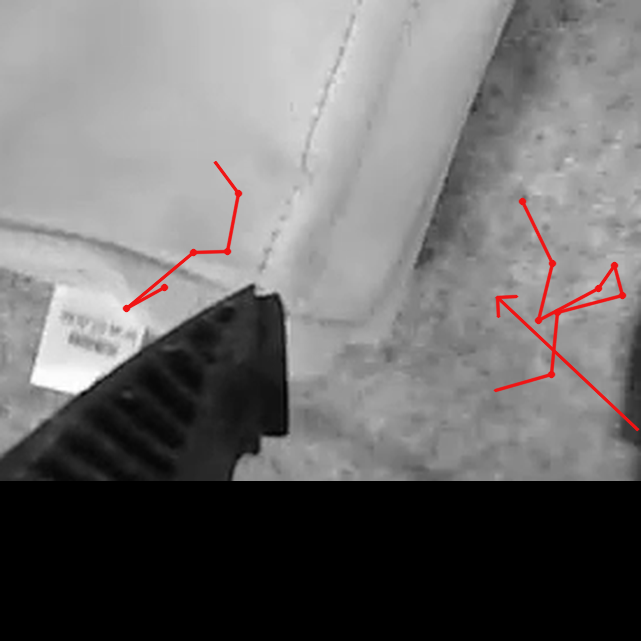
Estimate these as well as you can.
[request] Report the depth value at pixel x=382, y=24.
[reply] approx. 0.150 m
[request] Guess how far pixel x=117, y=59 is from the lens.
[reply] approx. 0.159 m
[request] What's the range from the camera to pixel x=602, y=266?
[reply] approx. 0.163 m
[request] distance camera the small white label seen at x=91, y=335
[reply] approx. 0.180 m
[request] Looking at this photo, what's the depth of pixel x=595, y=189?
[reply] approx. 0.158 m
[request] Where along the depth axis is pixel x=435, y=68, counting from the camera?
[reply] approx. 0.150 m
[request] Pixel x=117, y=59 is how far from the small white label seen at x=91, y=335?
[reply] approx. 0.049 m
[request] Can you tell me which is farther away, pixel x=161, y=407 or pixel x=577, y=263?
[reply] pixel x=577, y=263
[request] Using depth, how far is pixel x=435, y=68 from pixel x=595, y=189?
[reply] approx. 0.031 m
